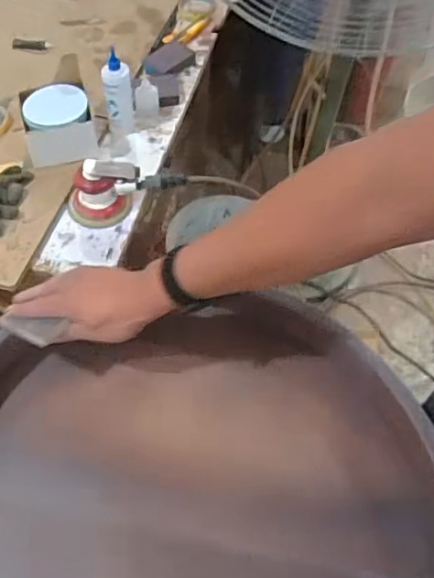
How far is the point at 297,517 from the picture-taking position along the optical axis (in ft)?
2.027

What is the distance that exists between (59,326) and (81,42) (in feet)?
2.953

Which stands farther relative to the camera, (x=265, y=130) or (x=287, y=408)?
(x=265, y=130)

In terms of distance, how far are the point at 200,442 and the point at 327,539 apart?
0.170m

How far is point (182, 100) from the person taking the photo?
3.897 feet

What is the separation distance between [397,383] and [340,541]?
0.182 metres

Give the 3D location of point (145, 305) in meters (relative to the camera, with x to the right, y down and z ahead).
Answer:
(-0.082, 0.018, 0.600)

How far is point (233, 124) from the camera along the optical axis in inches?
82.62

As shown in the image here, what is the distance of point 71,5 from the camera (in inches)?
53.88

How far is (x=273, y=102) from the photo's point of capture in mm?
2136

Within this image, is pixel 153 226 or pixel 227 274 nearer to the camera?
pixel 227 274

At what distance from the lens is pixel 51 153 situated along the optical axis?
1039mm

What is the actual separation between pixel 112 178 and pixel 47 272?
7.87 inches

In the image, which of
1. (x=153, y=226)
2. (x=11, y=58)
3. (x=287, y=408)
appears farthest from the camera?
(x=153, y=226)

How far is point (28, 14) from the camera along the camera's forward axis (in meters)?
1.356

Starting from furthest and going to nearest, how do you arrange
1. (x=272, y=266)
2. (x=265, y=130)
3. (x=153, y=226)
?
(x=265, y=130) > (x=153, y=226) > (x=272, y=266)

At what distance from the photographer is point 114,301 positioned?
600 millimetres

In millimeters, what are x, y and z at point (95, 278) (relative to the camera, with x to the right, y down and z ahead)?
(-142, -12, 617)

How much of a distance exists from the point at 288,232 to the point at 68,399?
0.335m

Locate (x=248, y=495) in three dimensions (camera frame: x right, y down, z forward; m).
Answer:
(0.034, 0.237, 0.632)

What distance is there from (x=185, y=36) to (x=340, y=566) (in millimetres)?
1163

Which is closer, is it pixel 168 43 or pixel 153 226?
pixel 168 43

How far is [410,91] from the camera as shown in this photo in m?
2.225
